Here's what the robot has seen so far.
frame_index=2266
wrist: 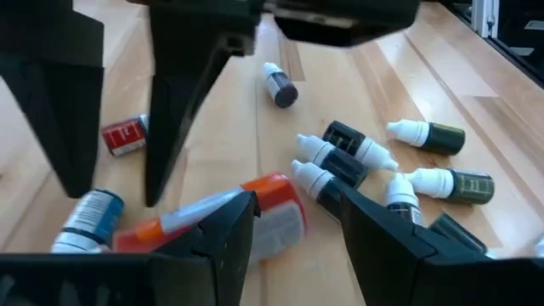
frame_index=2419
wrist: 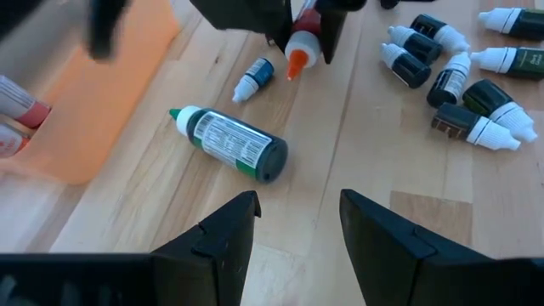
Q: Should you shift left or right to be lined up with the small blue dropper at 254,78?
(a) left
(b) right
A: (a) left
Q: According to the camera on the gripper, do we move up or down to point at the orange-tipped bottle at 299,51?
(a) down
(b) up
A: (b) up
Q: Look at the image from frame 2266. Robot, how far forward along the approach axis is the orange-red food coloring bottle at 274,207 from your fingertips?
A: 0.7 cm
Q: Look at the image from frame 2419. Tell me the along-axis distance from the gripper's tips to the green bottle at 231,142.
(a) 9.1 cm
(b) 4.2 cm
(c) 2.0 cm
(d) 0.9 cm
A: (a) 9.1 cm
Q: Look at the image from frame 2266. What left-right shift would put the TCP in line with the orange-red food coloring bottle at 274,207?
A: left 1.0 cm
